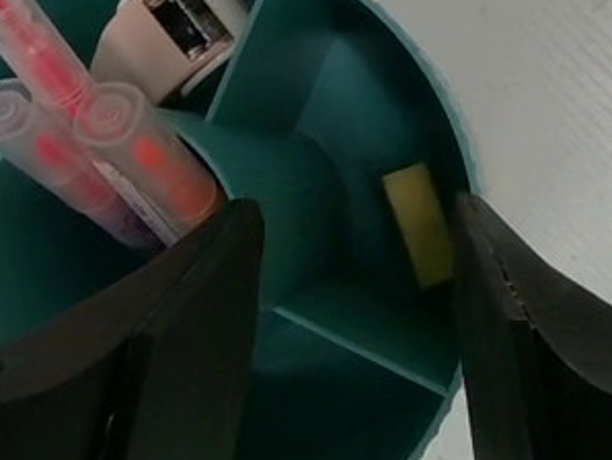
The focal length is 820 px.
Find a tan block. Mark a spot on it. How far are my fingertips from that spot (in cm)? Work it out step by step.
Where the fingertips would meet: at (355, 215), depth ≈ 14.9 cm
Tan block: at (417, 224), depth ≈ 21.6 cm
Forward = object depth - fingertip depth = 21.6 - 14.9 = 6.7 cm
Right of the fingertips ≈ 1.4 cm
Down from the fingertips ≈ 1.1 cm
Distance = √(forward² + right² + down²) = √(6.7² + 1.4² + 1.1²) = 6.9 cm
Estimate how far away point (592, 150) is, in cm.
25.7
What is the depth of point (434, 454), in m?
0.262
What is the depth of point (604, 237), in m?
0.255
